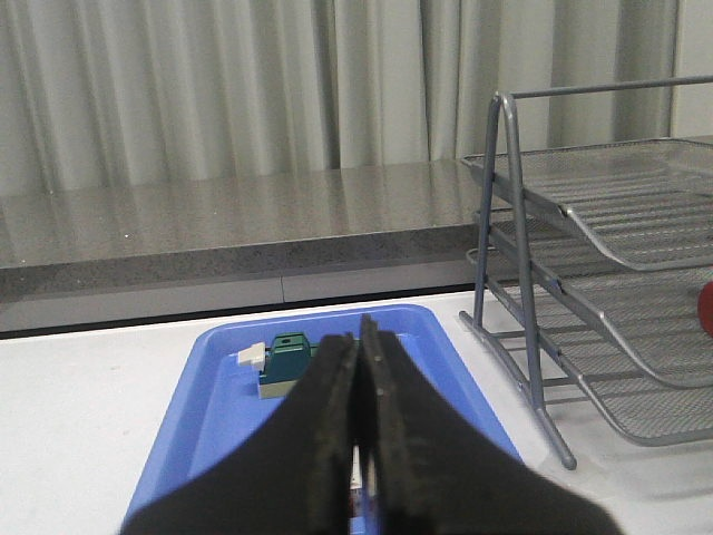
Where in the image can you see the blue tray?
(222, 389)

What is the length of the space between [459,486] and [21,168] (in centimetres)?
138.1

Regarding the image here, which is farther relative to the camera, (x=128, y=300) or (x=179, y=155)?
(x=179, y=155)

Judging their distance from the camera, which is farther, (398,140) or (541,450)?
(398,140)

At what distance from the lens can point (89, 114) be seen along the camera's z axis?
3.983 feet

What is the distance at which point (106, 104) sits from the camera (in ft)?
3.95

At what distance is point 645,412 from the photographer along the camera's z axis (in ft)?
1.46

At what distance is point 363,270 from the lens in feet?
2.42

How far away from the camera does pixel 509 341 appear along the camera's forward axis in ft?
1.93

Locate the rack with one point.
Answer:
[601,279]

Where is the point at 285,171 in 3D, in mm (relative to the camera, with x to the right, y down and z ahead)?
(-172, -172, 1313)

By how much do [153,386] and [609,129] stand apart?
1207mm

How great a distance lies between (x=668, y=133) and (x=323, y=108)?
0.84 m

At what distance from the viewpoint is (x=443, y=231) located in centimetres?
72.7

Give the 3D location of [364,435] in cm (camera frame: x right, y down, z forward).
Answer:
(0.1, 3.7, 10.5)

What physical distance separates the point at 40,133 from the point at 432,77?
34.68 inches

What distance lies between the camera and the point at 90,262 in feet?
2.27

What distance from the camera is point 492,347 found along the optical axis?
56.4 cm

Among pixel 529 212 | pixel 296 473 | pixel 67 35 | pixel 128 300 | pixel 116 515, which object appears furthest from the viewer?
pixel 67 35
